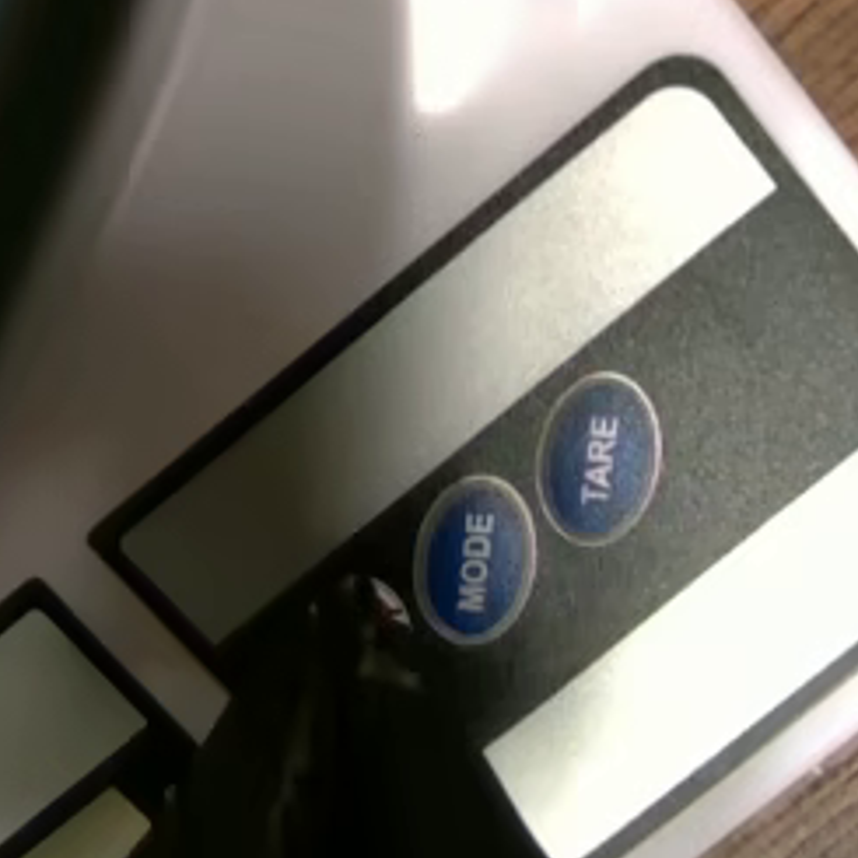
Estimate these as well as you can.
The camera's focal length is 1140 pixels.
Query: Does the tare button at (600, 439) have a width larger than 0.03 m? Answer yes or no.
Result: no
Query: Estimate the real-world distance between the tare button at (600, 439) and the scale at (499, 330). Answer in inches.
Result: The distance is about 0.5 in.
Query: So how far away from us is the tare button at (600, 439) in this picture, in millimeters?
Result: Roughly 101 mm from the viewpoint.
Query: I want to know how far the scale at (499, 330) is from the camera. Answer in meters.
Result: Estimated at 0.100 m.
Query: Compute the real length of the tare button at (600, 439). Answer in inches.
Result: My estimate is 0.6 in.
